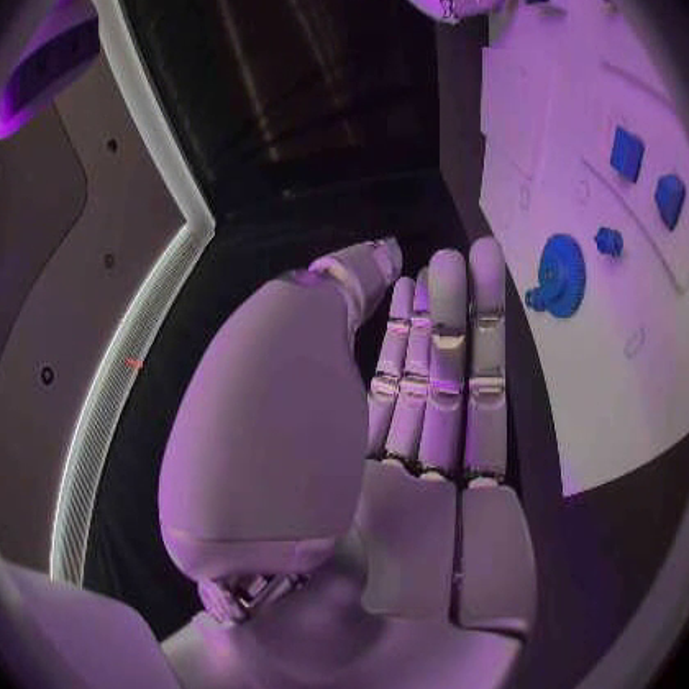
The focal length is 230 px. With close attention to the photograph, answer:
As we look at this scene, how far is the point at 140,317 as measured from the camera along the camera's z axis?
107.5cm

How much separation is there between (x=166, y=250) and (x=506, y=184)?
1935 millimetres

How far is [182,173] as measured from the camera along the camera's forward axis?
1321 mm

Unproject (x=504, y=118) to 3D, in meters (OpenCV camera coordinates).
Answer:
(0.206, -0.223, 0.178)

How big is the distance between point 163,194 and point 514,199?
205.1 cm

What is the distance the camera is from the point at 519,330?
0.814 feet

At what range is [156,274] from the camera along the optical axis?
118.1cm

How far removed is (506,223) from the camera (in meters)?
0.25

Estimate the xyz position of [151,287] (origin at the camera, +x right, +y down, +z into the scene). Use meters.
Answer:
(-1.319, -0.291, 1.153)

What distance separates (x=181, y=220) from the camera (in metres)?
1.37

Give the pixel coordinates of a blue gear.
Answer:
(558, 274)

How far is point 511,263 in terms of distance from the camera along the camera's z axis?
0.824ft

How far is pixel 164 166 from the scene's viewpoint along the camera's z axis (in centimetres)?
117.2
